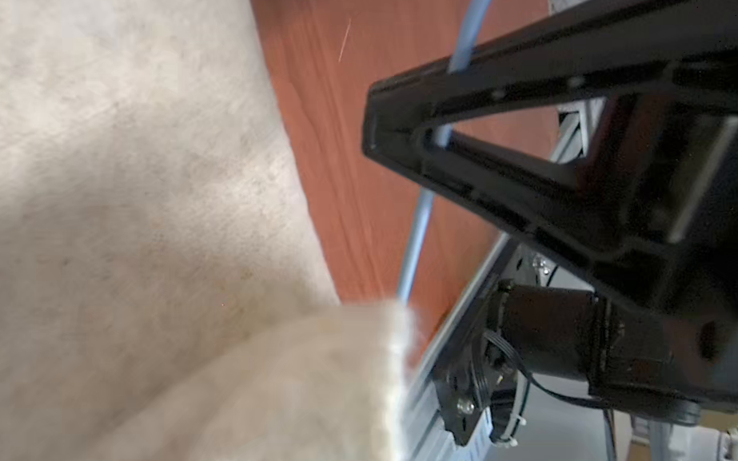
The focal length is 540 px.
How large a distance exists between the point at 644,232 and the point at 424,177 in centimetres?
5.0

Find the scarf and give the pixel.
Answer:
(279,407)

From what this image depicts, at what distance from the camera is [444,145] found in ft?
0.530

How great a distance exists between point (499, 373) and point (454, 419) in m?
0.068

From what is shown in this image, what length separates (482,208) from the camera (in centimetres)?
16.1

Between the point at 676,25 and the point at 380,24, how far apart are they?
199 mm

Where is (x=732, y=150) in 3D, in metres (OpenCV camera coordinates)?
(0.069, -0.015, 0.137)

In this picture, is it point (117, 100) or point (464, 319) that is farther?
point (464, 319)

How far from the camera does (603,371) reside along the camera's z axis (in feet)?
1.389

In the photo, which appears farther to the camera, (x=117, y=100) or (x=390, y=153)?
(x=390, y=153)

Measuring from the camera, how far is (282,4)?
238 millimetres

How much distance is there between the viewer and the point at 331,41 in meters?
0.272

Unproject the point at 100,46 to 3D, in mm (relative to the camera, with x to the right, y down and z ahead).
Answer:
(-68, -45, 126)

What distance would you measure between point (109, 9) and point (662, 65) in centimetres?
12.6

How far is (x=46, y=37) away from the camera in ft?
0.369

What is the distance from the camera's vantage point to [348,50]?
287mm

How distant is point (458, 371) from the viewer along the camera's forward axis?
404 millimetres
